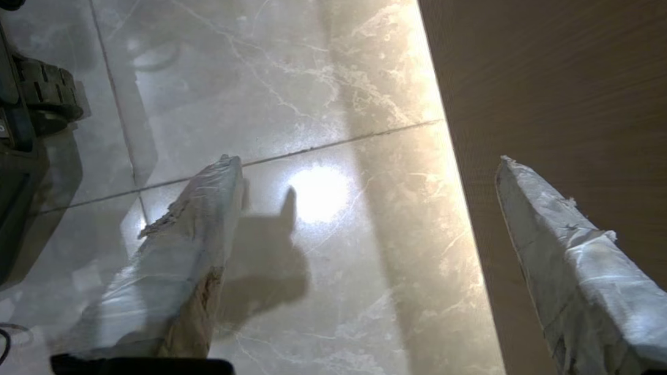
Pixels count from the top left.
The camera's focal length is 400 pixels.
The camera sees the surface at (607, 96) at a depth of 23.2 centimeters.
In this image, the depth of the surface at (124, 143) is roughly 56.9 centimeters.
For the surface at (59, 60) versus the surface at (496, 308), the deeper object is the surface at (59, 60).
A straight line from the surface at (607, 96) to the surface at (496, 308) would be 27.3 centimeters long.
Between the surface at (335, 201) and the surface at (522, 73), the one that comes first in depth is the surface at (522, 73).
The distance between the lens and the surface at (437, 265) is 63.1 centimeters.
